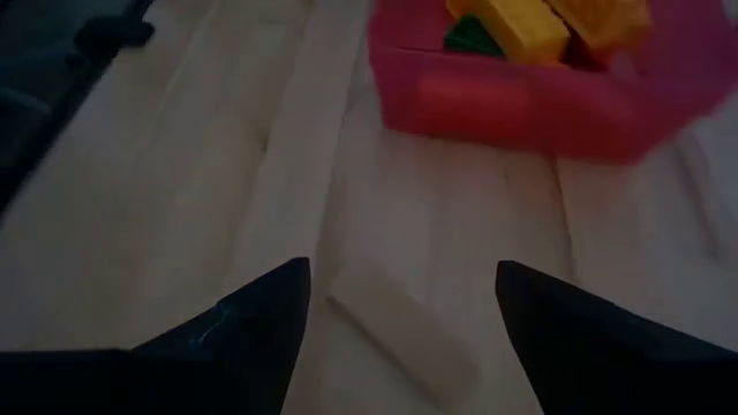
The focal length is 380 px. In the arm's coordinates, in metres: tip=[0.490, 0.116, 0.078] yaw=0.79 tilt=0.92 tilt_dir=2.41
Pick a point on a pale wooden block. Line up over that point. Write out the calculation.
Pale wooden block: pixel (404, 329)
Where the gripper would land: (405, 341)
Error right in the image ~ 0.000 m
Error up in the image ~ 0.006 m
Image right, in the arm's axes = (cos(yaw), sin(yaw)) = (cos(0.79), sin(0.79)) = (0.704, 0.710)
Image up, in the arm's axes = (-sin(yaw), cos(yaw)) = (-0.710, 0.704)
Move = error right * image right + error up * image up = 0.000 * (0.704, 0.710) + 0.006 * (-0.710, 0.704) = (-0.004, 0.004) m
Target = tip + move = (0.490, 0.116) + (-0.004, 0.004) = (0.486, 0.120) m
Distance to move = sqrt((-0.004)**2 + 0.004**2) = 0.006 m
Lined up before moving (within 0.02 m)? 0.006 < 0.02, so yes
